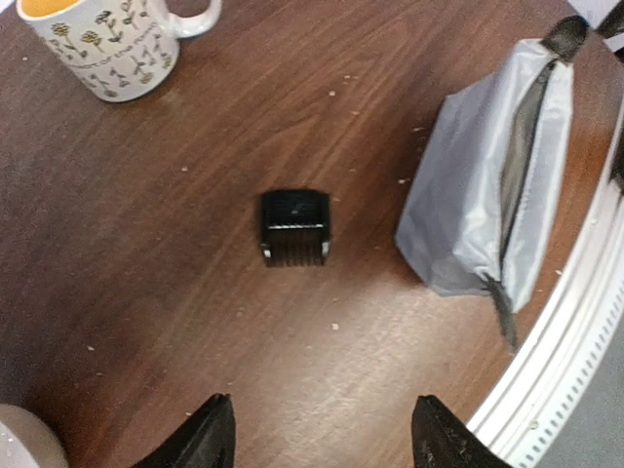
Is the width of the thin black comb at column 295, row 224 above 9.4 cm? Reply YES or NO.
NO
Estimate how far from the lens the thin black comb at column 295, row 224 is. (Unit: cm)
About 22.4 cm.
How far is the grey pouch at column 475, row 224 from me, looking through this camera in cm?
Looks like 15.2 cm.
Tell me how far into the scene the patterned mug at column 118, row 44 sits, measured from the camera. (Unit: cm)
Looks like 15.5 cm.
